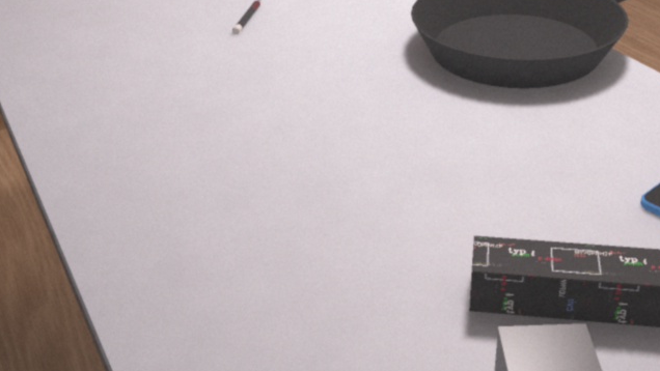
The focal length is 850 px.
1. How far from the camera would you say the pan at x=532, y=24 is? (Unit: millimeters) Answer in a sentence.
As far as I can tell, the pan at x=532, y=24 is 1018 mm from the camera.
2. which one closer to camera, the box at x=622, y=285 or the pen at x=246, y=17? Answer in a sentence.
In the comparison between the box at x=622, y=285 and the pen at x=246, y=17, the closer to the camera is the box.
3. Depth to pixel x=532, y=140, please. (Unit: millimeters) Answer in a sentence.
Relative to the camera, pixel x=532, y=140 sits at a depth of 806 mm.
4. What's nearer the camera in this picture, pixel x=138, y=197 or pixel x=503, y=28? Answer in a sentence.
Between pixel x=138, y=197 and pixel x=503, y=28, the lens is nearest to pixel x=138, y=197.
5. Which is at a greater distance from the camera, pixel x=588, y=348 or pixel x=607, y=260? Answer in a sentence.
Comparing pixel x=588, y=348 with pixel x=607, y=260, the object at greater depth is pixel x=607, y=260.
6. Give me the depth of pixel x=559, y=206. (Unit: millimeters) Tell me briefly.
The range from the camera to pixel x=559, y=206 is 716 mm.
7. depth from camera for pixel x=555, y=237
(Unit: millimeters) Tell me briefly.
The camera is separated from pixel x=555, y=237 by 682 mm.
